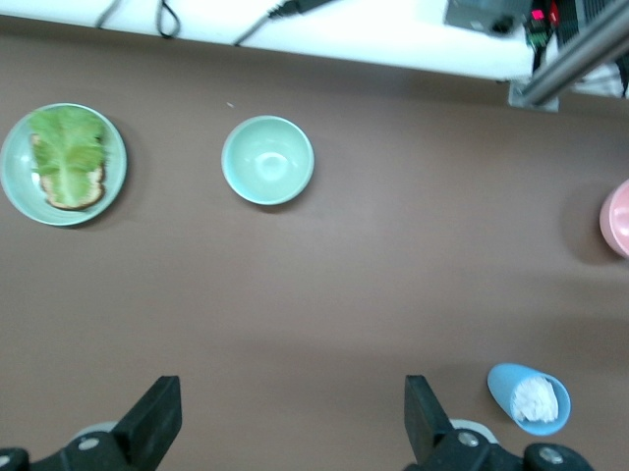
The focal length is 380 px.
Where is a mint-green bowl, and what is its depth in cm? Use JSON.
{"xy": [267, 161], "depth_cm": 61.2}
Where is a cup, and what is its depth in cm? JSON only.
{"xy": [505, 377], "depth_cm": 54.6}
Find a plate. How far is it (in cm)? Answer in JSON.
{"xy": [21, 182], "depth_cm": 62.0}
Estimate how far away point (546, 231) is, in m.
0.61
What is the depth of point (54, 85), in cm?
64.3
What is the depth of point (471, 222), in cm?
61.0
